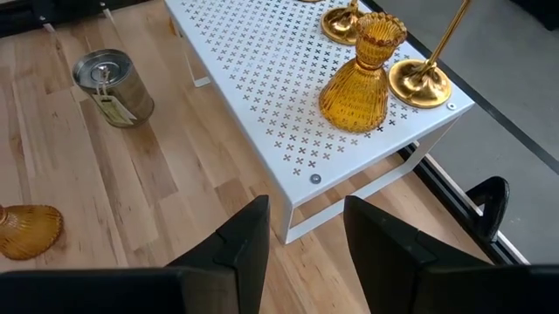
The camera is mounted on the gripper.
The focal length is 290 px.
- Would a rightward sideways sweep of the gripper, in the camera's view, be the direction that could clip the shortest gold candlestick at column 338, row 20?
= yes
- To close the horizontal gap between the shortest gold candlestick at column 338, row 20 and the gripper by moving only the shortest gold candlestick at column 338, row 20, should it be shifted left or right?
= left
